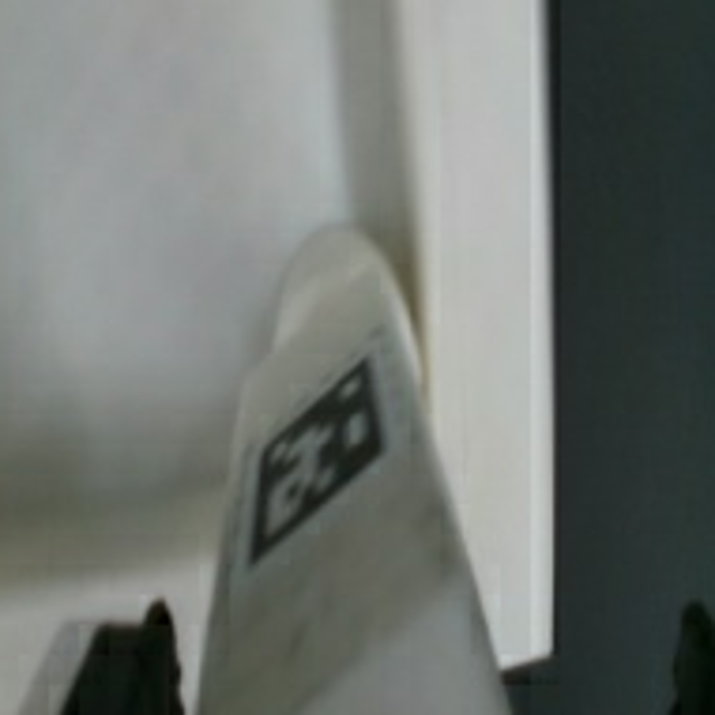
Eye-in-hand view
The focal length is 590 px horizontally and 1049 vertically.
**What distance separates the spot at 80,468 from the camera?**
~157 mm

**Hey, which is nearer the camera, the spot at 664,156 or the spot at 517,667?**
the spot at 664,156

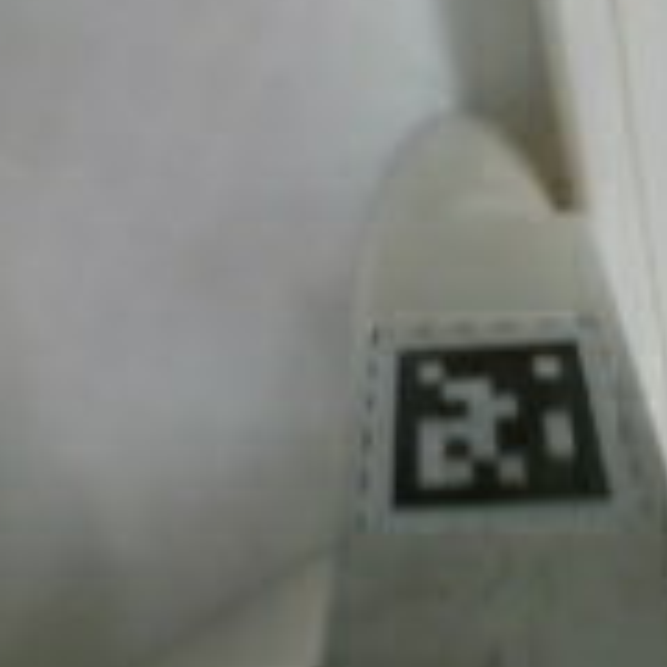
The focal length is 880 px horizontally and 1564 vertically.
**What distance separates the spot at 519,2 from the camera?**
~135 mm

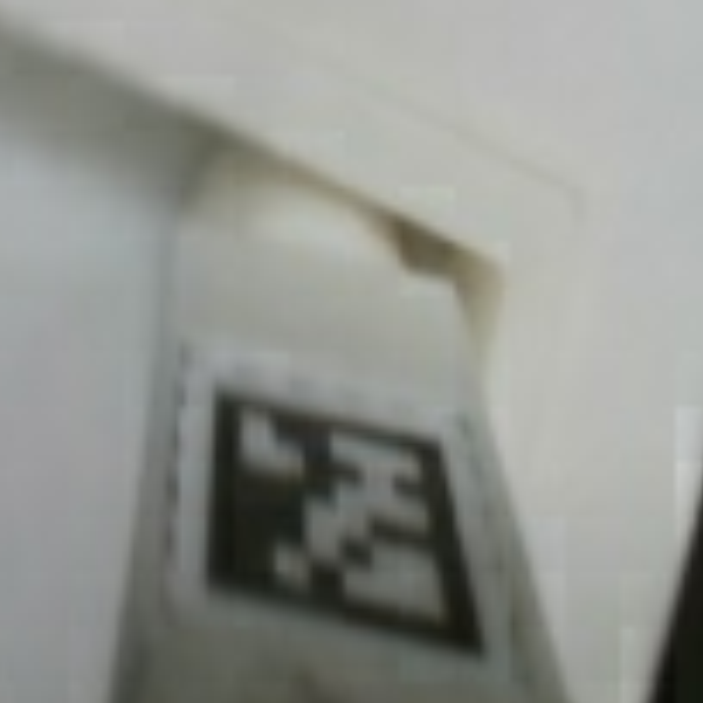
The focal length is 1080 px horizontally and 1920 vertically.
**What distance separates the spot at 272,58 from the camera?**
~115 mm

